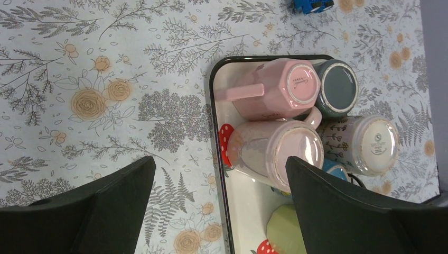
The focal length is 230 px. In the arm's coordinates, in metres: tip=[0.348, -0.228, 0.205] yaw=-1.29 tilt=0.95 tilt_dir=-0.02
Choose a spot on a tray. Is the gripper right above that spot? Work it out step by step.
Tray: at (251, 201)
Going straight down, the gripper lands at: (172, 144)
Offset right in the picture ≈ 0.127 m
Offset up in the picture ≈ -0.095 m
Picture right, in the arm's axes = (cos(yaw), sin(yaw)) = (cos(-1.29), sin(-1.29)) = (0.277, -0.961)
Picture up, in the arm's axes = (-sin(yaw), cos(yaw)) = (0.961, 0.277)
Move = offset right × picture right + offset up × picture up = 0.127 × (0.277, -0.961) + (-0.095) × (0.961, 0.277) = (-0.056, -0.148) m
Target = tip + move = (0.348, -0.228) + (-0.056, -0.148) = (0.292, -0.376) m
Length of the move = √((-0.056)² + (-0.148)²) = 0.158 m
Lined up (within 0.02 m)? 0.158 ≥ 0.02, so no
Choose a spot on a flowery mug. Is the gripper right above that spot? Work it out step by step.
Flowery mug: at (265, 141)
Going straight down, the gripper lands at: (172, 144)
Offset right in the picture ≈ 0.088 m
Offset up in the picture ≈ 0.007 m
Picture right, in the arm's axes = (cos(yaw), sin(yaw)) = (cos(-1.29), sin(-1.29)) = (0.277, -0.961)
Picture up, in the arm's axes = (-sin(yaw), cos(yaw)) = (0.961, 0.277)
Move = offset right × picture right + offset up × picture up = 0.088 × (0.277, -0.961) + 0.007 × (0.961, 0.277) = (0.031, -0.083) m
Target = tip + move = (0.348, -0.228) + (0.031, -0.083) = (0.379, -0.311) m
Length of the move = √(0.031² + (-0.083)²) = 0.089 m
Lined up (within 0.02 m)? 0.089 ≥ 0.02, so no
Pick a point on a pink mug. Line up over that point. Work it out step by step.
Pink mug: at (274, 92)
Going straight down, the gripper lands at: (172, 144)
Offset right in the picture ≈ 0.101 m
Offset up in the picture ≈ 0.064 m
Picture right, in the arm's axes = (cos(yaw), sin(yaw)) = (cos(-1.29), sin(-1.29)) = (0.277, -0.961)
Picture up, in the arm's axes = (-sin(yaw), cos(yaw)) = (0.961, 0.277)
Move = offset right × picture right + offset up × picture up = 0.101 × (0.277, -0.961) + 0.064 × (0.961, 0.277) = (0.089, -0.079) m
Target = tip + move = (0.348, -0.228) + (0.089, -0.079) = (0.437, -0.307) m
Length of the move = √(0.089² + (-0.079)²) = 0.119 m
Lined up to begin with (within 0.02 m)? 0.119 ≥ 0.02, so no
